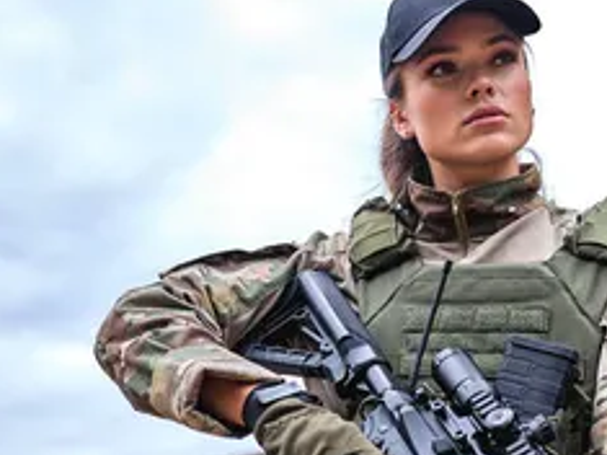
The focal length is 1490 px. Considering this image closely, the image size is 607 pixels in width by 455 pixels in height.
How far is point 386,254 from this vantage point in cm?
253

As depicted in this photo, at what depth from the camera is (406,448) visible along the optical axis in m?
2.20

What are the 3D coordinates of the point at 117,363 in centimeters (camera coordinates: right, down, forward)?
(-31, 23, 249)

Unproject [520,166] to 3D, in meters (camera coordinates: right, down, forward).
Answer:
(0.38, -0.11, 2.59)

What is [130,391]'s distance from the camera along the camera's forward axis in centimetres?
247

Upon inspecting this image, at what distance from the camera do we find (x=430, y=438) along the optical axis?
2194 mm

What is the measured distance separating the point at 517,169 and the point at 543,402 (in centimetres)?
53

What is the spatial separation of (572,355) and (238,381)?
1.71ft

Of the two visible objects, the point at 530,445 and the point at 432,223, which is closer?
the point at 530,445

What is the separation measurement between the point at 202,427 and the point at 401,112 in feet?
2.20

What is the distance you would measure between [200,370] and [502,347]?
0.47 meters

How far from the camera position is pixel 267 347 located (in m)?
2.61

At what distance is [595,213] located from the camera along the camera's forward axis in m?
2.43

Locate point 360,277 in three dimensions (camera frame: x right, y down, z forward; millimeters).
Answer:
(98, 87, 2561)

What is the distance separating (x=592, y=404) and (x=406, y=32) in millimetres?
679

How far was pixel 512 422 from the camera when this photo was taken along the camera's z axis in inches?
82.8

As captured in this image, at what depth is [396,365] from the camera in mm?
2396

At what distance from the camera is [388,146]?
2776mm

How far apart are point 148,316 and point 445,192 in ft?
1.77

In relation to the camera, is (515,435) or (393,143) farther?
(393,143)

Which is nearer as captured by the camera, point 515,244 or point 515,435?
point 515,435
